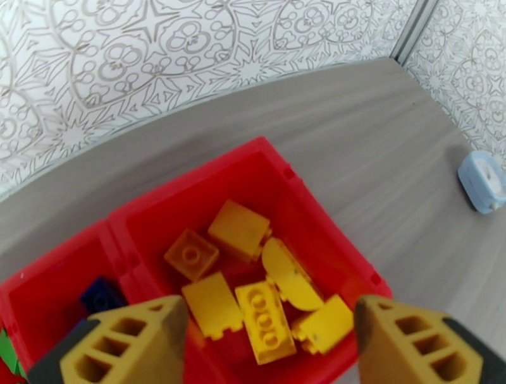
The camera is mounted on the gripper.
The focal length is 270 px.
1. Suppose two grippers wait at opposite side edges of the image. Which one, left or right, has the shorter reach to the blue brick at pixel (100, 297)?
left
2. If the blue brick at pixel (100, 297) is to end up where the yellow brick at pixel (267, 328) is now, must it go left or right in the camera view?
right
